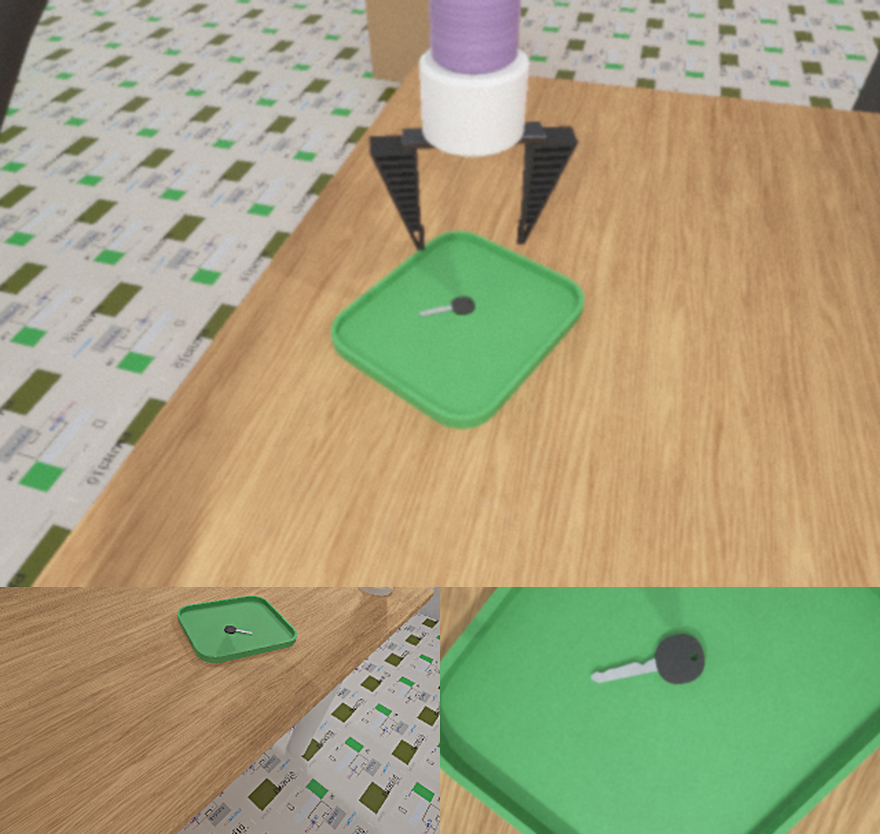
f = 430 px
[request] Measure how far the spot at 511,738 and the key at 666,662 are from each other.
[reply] 92 millimetres.
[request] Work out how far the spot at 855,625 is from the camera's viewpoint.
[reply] 210 millimetres.
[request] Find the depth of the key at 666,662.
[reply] 216 millimetres.
